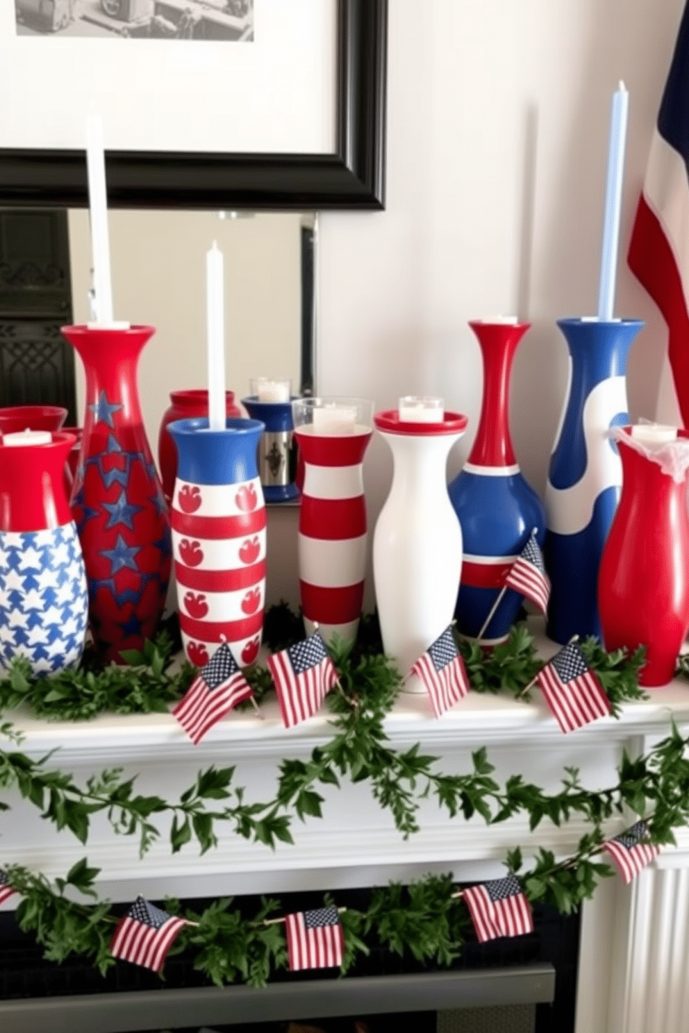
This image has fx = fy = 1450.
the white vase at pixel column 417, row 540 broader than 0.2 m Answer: no
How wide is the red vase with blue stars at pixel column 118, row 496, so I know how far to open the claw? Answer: 0.08 m
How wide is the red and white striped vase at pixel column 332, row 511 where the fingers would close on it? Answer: 0.06 m
